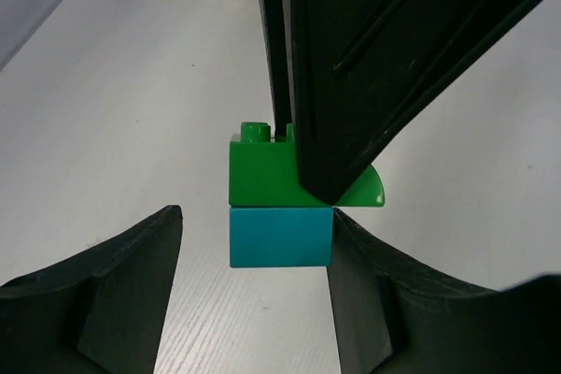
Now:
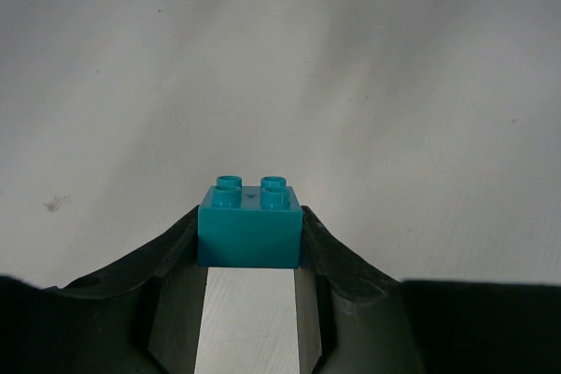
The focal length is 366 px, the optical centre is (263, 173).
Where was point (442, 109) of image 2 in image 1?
[459, 156]
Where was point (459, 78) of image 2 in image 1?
[474, 126]
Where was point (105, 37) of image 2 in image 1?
[143, 90]
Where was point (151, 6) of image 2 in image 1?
[185, 60]
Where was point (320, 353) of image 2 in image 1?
on the gripper
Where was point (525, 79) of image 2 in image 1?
[539, 127]
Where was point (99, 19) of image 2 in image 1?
[138, 73]
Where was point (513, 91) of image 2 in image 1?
[528, 138]
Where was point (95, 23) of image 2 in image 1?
[134, 77]
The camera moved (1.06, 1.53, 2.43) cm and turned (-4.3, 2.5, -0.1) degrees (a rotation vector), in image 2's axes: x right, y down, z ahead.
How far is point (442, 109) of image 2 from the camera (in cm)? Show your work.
Match in image 1: (459, 156)
Lens distortion: small
Corrected for the turn = (459, 156) rotated by (4.3, -2.5, 0.1) degrees = (440, 129)
Shift in y = 129 − 109 = 20 px
Pixels from centre = 129 − 173 = -44 px
Depth = (focal length × move down − pixels from centre × move ahead) / shift = (366 × 1.53 − (-44) × 2.43) / 20 = (559.98 − (-106.92)) / 20 = 666.9 / 20 = 33.3 cm
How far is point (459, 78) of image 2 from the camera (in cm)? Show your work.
Match in image 1: (474, 126)
Lens distortion: small
Corrected for the turn = (474, 126) rotated by (4.3, -2.5, 0.1) degrees = (456, 100)
Shift in y = 100 − 78 = 22 px
Pixels from centre = 100 − 173 = -73 px
Depth = (focal length × move down − pixels from centre × move ahead) / shift = (366 × 1.53 − (-73) × 2.43) / 22 = (559.98 − (-177.39)) / 22 = 737.37 / 22 = 33.5 cm
